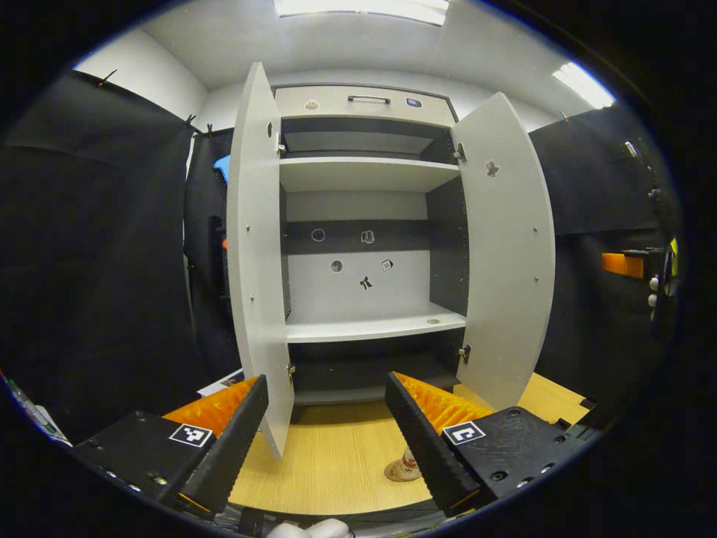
[INFO] front-most of the spot at [405, 119], the spot at [399, 403]: spot at [399, 403]
[INFO] estimated depth of the spot at [258, 258] (millimeters): 300
[INFO] d_depth(the spot at [288, 117], the spot at [252, 152]) (millimeters): 191
[INFO] estimated 3D distance, the spot at [252, 152] to the spot at [352, 167] (millimeters): 308
[INFO] estimated depth of the spot at [468, 205] (millimeters): 531
